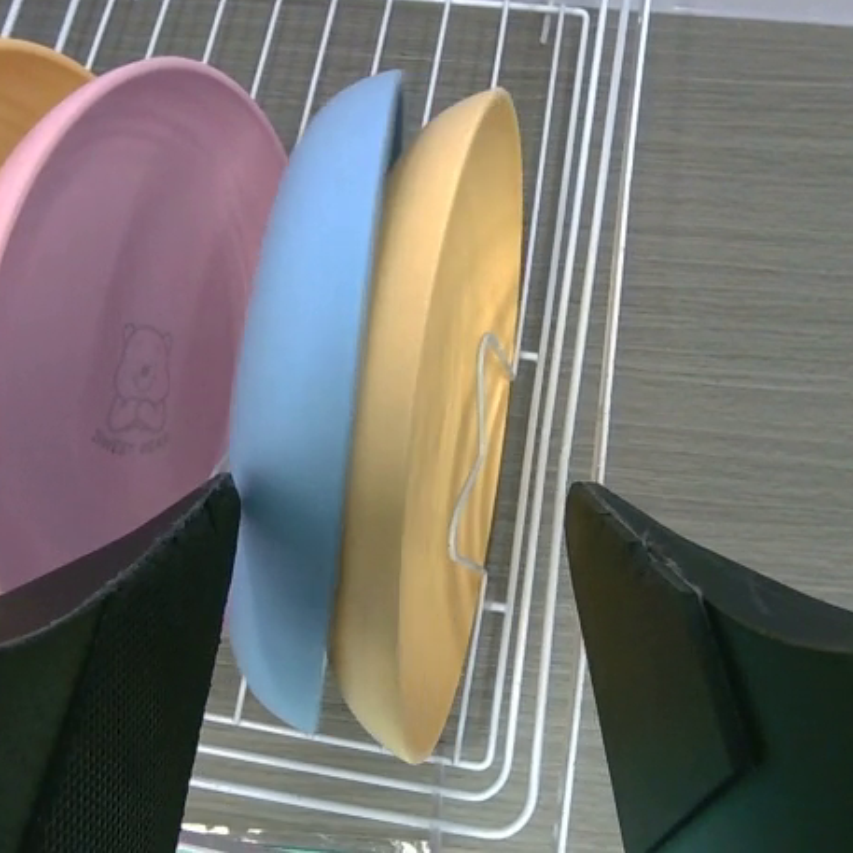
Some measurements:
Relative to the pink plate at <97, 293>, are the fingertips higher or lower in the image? lower
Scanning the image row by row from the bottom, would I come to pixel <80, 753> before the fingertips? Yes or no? yes
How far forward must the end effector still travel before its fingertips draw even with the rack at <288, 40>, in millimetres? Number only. 323
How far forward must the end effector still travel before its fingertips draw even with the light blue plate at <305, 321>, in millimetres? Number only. 23
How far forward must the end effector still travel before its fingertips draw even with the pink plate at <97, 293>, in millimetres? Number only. 76
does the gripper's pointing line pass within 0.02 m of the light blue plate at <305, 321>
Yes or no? no
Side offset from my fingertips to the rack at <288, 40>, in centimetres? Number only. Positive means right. -6.8
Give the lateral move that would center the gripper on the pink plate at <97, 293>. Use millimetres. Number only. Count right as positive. -88
